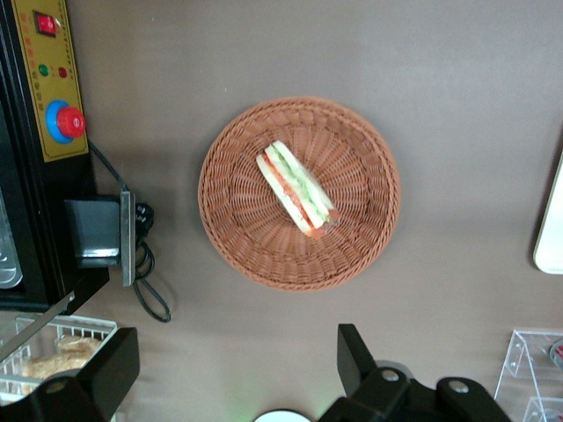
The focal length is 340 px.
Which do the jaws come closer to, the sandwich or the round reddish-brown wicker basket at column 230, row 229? the sandwich
